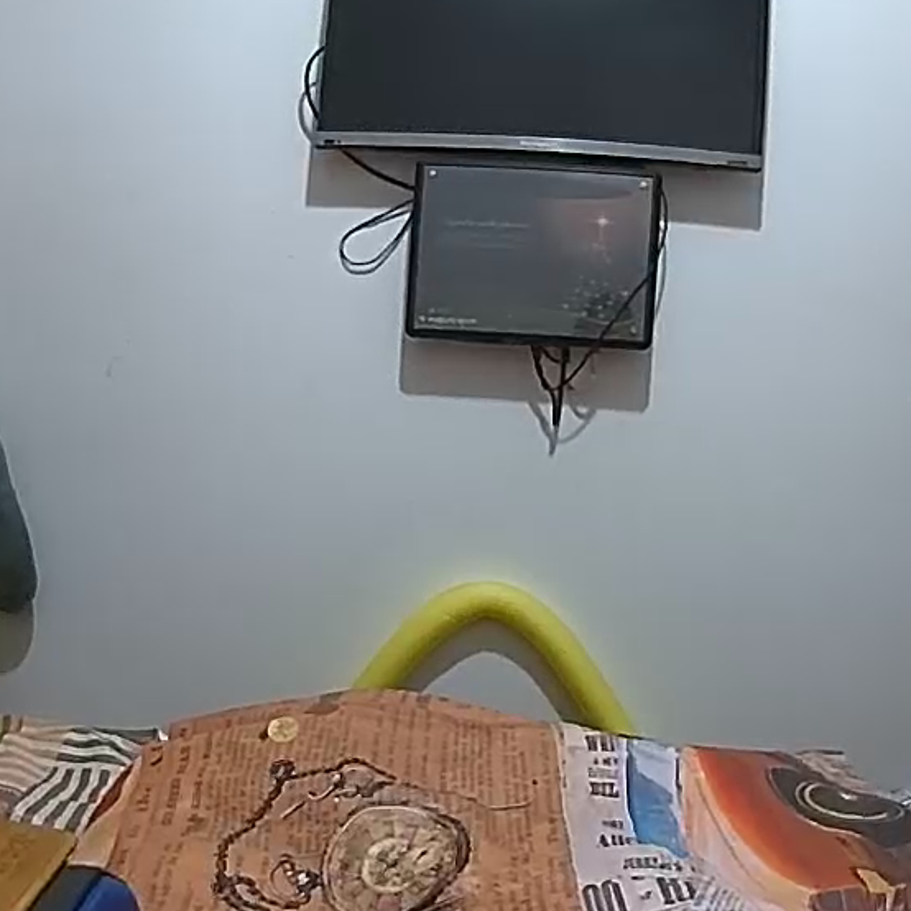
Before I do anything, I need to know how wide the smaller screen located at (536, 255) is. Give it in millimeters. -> 400 mm
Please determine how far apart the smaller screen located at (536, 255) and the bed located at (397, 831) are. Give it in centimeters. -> 101.1 cm
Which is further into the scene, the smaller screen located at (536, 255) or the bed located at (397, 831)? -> the smaller screen
